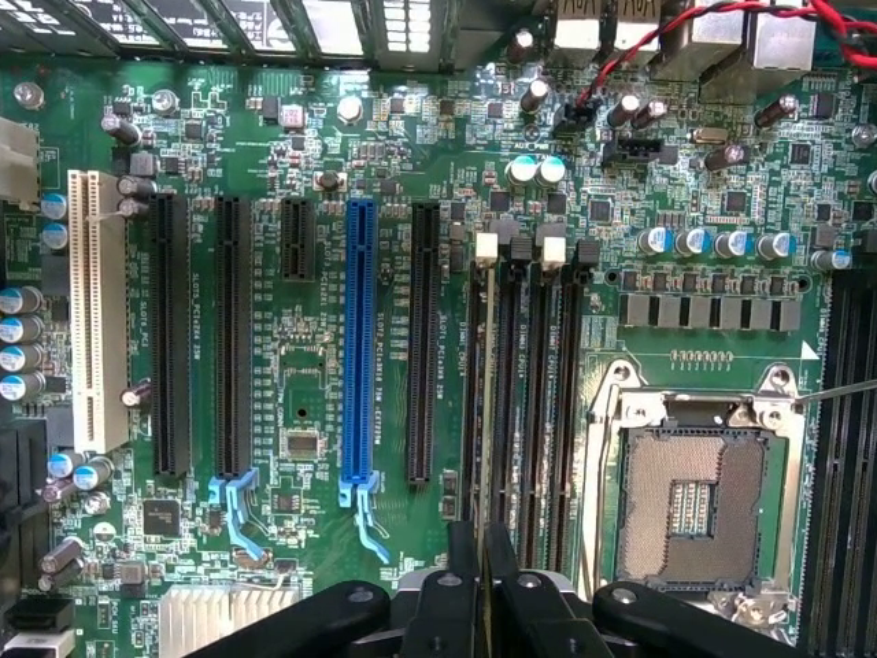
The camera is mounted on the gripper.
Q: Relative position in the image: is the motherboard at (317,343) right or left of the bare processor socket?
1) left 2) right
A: 1
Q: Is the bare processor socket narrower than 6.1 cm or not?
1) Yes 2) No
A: 1
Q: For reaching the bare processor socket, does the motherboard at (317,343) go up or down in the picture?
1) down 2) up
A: 1
